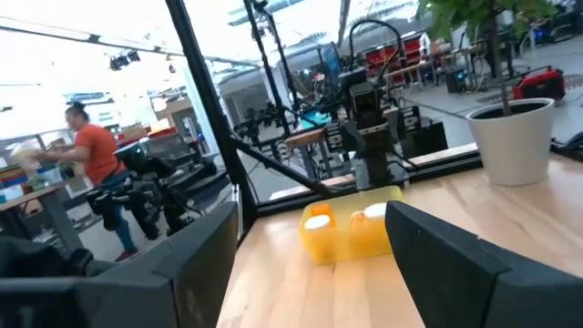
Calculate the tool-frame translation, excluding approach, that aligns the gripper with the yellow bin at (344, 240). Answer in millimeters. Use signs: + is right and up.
[78, -233]

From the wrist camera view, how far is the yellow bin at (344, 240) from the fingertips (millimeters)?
402

